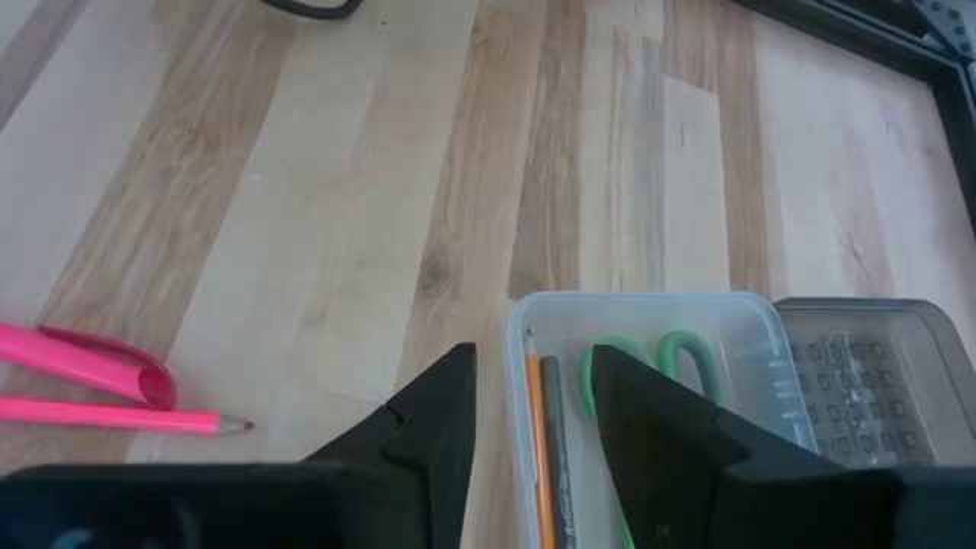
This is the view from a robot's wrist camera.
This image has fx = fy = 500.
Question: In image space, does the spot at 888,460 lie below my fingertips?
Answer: yes

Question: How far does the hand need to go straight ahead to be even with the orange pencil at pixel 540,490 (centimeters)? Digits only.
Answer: 6.6

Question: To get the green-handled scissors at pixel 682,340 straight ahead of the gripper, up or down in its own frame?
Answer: down

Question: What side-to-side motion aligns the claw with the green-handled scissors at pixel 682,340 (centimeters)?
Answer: 8.3 to the right

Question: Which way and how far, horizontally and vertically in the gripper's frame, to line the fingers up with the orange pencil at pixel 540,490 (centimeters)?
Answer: 1.0 to the right, then 9.9 down

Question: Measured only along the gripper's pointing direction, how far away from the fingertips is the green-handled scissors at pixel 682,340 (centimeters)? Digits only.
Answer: 12.0

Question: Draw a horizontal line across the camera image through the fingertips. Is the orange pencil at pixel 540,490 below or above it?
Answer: below

